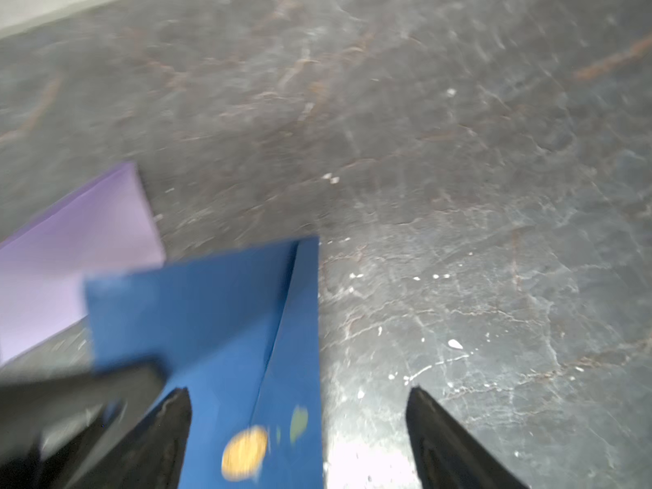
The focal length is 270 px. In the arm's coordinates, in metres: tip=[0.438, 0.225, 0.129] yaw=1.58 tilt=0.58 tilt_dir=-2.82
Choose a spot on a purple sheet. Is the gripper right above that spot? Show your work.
Purple sheet: pixel (95, 235)
Spot straight below the gripper: (335, 328)
Offset right in the image ≈ -0.238 m
Offset up in the image ≈ 0.074 m
Image right, in the arm's axes = (cos(yaw), sin(yaw)) = (cos(1.58), sin(1.58)) = (-0.009, 1.000)
Image up, in the arm's axes = (-sin(yaw), cos(yaw)) = (-1.000, -0.009)
Move = offset right × image right + offset up × image up = -0.238 × (-0.009, 1.000) + 0.074 × (-1.000, -0.009) = (-0.072, -0.239) m
Goal = tip + move = (0.438, 0.225) + (-0.072, -0.239) = (0.366, -0.014) m
Distance to move = √((-0.072)² + (-0.239)²) = 0.250 m
Lined up (within 0.02 m)? 0.250 ≥ 0.02, so no
